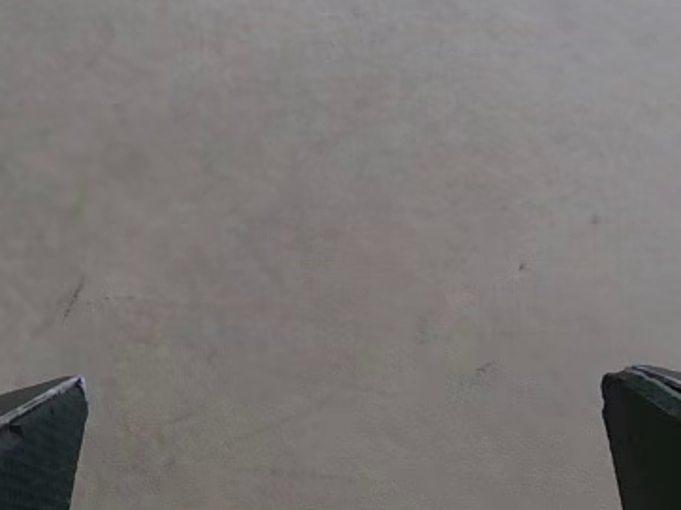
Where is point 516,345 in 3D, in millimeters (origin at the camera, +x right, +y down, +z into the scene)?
(35, 18, 148)

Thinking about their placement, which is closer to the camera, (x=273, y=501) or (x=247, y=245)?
(x=273, y=501)

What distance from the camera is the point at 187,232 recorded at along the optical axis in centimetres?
16.2

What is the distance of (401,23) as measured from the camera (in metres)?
0.203

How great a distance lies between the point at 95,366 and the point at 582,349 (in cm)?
9.6

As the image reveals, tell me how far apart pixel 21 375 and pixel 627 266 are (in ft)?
0.415

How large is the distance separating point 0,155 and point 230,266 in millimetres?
65

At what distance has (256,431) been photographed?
5.35 inches

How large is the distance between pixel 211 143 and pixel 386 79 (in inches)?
1.87

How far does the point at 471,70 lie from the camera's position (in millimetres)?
193

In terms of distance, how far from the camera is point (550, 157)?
17.8 centimetres

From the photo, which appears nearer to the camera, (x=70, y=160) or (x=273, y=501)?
(x=273, y=501)

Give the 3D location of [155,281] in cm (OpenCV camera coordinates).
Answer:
(-3.9, 0.6, 15.5)

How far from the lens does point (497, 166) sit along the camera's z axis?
0.176m

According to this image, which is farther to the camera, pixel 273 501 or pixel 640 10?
pixel 640 10

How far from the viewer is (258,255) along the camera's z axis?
160 mm

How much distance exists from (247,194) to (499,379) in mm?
69

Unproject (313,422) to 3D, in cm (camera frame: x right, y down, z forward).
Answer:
(-0.5, 3.1, 13.7)

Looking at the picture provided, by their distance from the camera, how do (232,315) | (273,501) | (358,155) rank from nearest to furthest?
(273,501), (232,315), (358,155)

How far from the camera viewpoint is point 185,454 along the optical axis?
132 millimetres

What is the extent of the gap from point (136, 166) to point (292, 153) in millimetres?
37

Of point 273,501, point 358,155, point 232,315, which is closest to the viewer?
point 273,501

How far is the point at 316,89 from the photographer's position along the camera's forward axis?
7.46 inches
